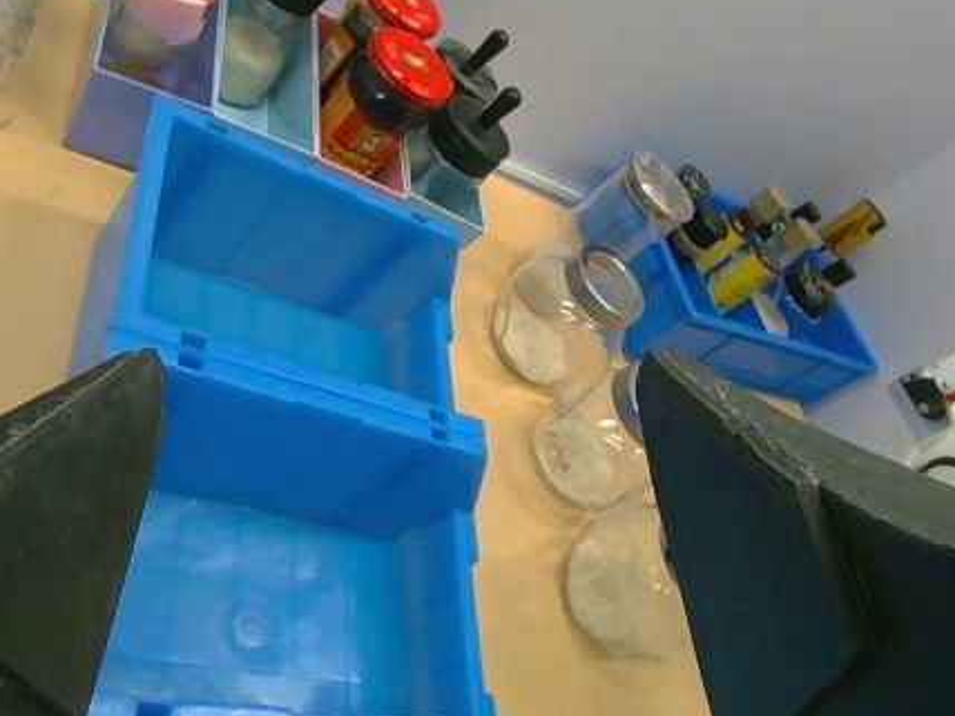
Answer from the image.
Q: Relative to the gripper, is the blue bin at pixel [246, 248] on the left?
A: Yes.
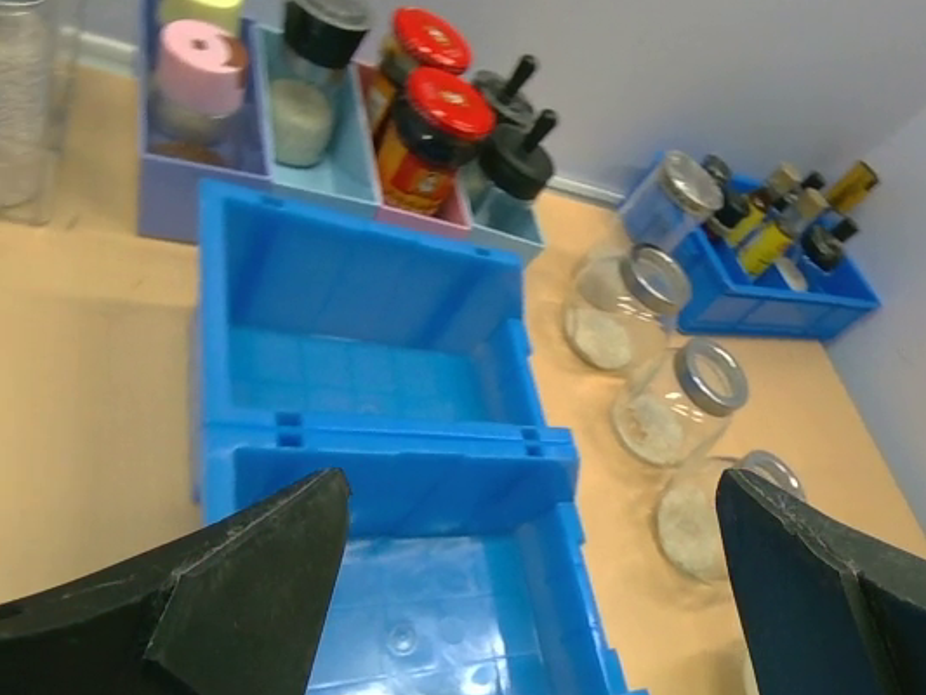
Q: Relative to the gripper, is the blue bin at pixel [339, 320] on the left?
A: Yes.
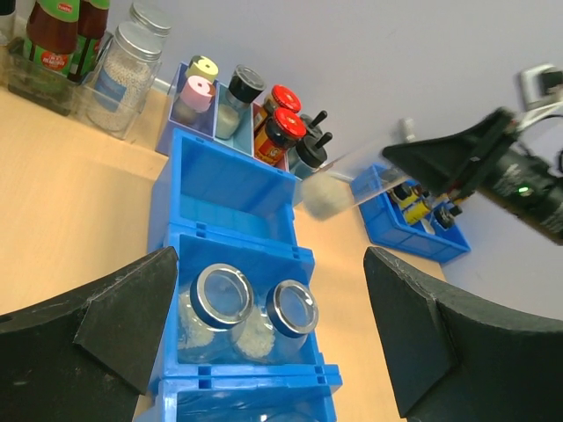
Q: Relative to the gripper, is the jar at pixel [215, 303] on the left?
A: Yes.
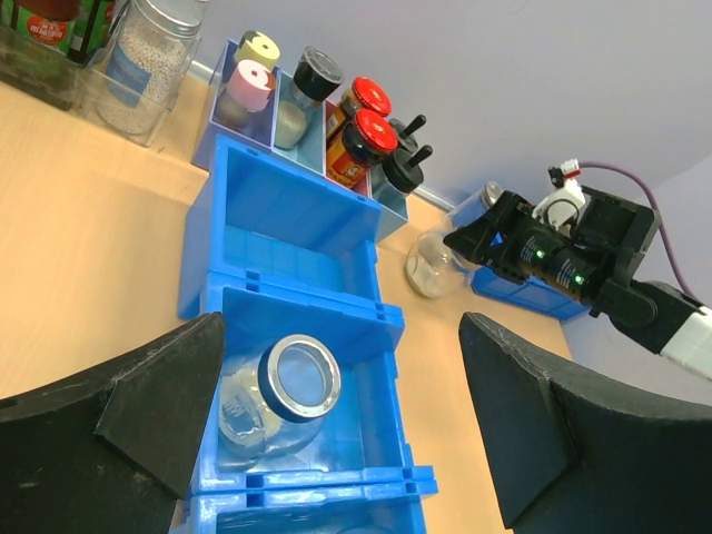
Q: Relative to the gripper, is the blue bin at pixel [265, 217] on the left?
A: Yes.
